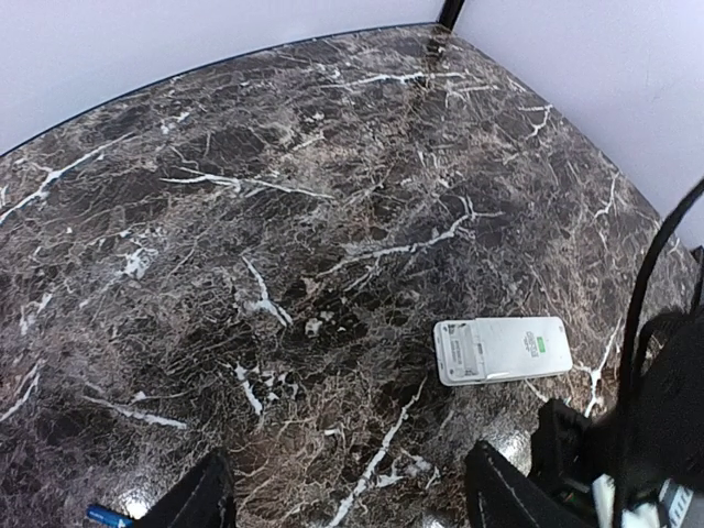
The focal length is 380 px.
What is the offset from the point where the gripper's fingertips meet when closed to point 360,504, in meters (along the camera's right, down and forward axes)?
(0.010, 0.114, 0.137)

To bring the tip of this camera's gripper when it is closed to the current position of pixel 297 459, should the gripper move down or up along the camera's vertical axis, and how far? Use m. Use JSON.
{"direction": "down", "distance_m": 0.081}

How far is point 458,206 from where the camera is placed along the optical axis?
0.39 m

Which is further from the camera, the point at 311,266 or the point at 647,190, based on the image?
the point at 647,190

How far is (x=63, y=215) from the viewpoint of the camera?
0.962 ft

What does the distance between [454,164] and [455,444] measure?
31.0cm

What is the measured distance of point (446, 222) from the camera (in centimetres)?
37.4

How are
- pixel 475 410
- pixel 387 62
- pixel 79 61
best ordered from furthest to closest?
pixel 387 62
pixel 79 61
pixel 475 410

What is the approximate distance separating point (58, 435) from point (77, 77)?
402 mm

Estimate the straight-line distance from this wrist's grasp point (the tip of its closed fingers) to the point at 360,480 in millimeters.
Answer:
177

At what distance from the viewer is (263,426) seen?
0.25 metres

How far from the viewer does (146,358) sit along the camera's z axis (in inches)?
9.91

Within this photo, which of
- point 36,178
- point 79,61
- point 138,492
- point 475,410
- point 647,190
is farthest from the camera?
point 647,190

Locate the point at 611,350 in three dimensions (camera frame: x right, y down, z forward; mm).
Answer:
(295, 93, 336)

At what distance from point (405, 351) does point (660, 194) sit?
650mm

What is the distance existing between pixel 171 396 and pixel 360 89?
16.72 inches

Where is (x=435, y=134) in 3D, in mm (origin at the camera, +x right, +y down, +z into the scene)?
(117, -165, 448)

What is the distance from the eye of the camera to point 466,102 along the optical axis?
0.51 meters

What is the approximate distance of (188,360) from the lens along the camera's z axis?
10.19 inches

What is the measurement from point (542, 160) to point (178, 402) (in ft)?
1.75

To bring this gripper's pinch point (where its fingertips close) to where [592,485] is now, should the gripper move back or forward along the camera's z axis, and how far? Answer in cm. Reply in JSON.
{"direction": "forward", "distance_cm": 4.7}

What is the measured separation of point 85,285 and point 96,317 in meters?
0.03

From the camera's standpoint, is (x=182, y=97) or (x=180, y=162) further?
(x=182, y=97)

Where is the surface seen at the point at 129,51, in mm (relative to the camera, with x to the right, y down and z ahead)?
(-270, -271, 371)

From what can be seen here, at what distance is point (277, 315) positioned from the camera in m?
0.29

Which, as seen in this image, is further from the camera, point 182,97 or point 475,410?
point 182,97

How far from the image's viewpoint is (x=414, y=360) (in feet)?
0.96
